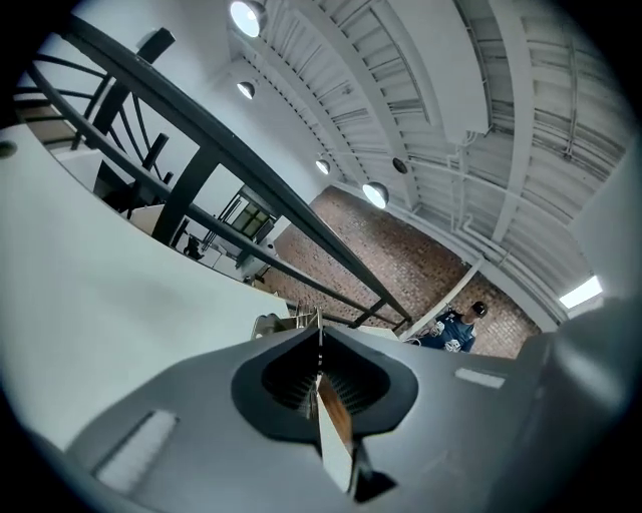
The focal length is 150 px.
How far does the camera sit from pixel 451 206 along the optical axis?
194.6 centimetres

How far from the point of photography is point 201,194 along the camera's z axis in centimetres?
437.4

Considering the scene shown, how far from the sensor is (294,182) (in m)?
5.589

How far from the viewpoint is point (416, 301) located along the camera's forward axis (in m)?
2.411

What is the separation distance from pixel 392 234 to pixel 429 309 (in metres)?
1.830

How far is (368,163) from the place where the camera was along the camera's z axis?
374.2 centimetres

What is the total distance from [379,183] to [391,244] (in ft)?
5.012

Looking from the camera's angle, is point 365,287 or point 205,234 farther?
point 205,234

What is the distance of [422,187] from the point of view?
2705 mm

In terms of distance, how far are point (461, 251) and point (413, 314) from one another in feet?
4.823

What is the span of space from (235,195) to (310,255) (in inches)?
140.68

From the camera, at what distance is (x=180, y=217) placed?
326 millimetres

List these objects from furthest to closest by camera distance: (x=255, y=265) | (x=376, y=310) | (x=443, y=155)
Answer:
(x=255, y=265) > (x=443, y=155) > (x=376, y=310)

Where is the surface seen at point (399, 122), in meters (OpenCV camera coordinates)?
(1.278, -2.115, 1.808)

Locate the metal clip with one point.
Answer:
(294, 321)

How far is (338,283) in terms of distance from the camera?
364.9 cm

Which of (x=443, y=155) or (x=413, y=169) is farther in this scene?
(x=413, y=169)

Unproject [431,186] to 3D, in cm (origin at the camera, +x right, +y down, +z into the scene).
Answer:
(219.5, -132.7, 244.2)
